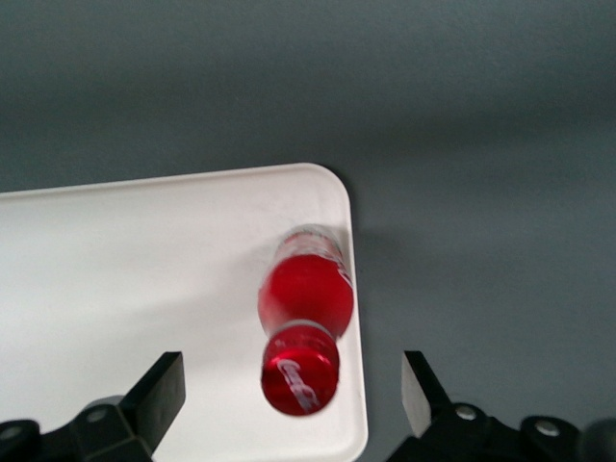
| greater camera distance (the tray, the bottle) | the tray |
